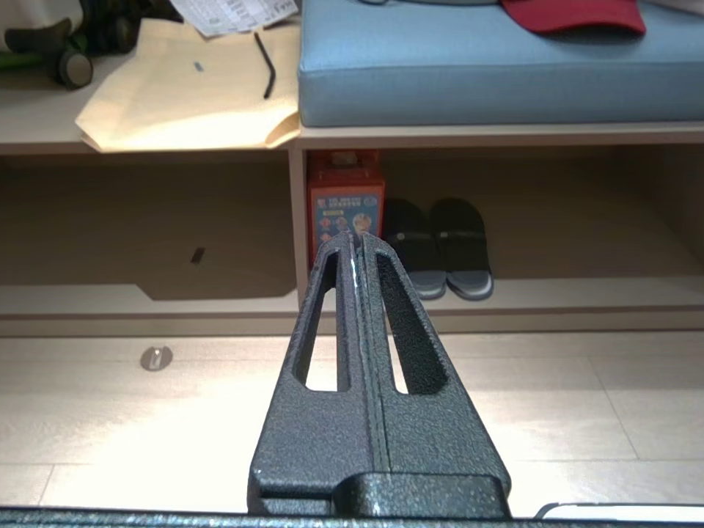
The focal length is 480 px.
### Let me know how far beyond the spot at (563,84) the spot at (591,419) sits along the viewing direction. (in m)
0.196 m

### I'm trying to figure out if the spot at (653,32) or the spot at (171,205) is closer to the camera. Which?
the spot at (653,32)

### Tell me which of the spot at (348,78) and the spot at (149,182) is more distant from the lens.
the spot at (149,182)

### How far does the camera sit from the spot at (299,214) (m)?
0.720 m

